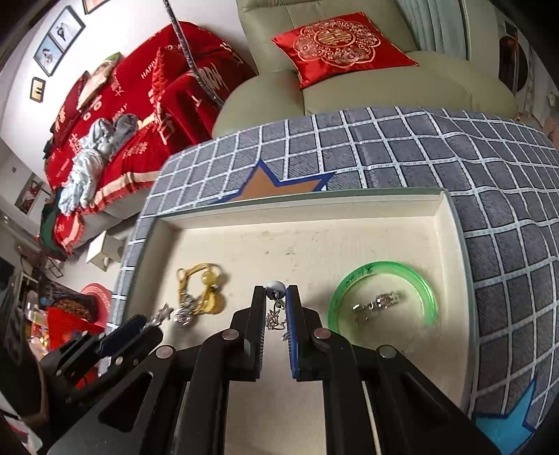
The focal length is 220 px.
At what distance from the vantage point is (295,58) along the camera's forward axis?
0.557 m

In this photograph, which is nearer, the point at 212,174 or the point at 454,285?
the point at 454,285

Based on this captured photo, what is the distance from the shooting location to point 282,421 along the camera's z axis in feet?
0.370

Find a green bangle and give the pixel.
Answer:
(384, 277)

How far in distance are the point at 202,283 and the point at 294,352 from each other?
0.128 meters

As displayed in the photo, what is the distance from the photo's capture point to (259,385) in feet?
0.431

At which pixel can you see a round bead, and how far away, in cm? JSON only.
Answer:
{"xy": [276, 288], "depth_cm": 12.3}

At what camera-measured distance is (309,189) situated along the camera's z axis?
0.203 m

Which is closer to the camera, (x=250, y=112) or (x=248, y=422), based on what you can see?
(x=248, y=422)

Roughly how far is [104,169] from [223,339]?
1344mm

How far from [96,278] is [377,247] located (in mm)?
1935

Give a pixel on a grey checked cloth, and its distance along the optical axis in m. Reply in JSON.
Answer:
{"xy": [419, 151], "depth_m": 0.176}

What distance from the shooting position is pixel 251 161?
261mm

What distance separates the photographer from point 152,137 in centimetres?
76.0

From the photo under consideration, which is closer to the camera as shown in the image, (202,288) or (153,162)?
(202,288)

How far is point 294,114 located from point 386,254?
0.422 m

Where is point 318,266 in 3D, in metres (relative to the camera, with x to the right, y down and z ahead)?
(0.034, 0.021, 0.161)

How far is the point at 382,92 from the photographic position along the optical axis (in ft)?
1.279

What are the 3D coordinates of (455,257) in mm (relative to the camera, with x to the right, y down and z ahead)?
(118, 12, 102)

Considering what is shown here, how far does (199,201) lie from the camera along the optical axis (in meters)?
0.259
